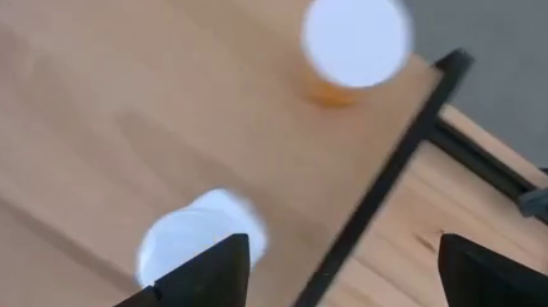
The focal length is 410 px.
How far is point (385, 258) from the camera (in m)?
0.39
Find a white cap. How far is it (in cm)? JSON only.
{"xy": [356, 24], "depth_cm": 17.1}
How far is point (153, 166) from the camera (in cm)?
22.8
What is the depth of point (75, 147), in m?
0.22
